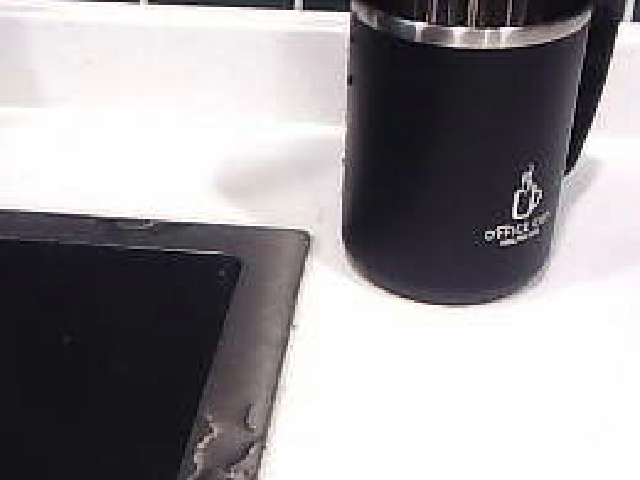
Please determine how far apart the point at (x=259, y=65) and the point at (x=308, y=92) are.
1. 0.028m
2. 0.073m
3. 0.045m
1
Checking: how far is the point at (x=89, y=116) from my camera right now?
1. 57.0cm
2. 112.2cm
1
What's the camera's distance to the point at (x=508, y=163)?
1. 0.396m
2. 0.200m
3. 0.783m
1
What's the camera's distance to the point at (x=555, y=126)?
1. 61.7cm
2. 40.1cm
2
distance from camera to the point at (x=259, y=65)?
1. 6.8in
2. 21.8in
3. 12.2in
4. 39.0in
2
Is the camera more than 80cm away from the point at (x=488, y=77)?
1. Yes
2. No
2
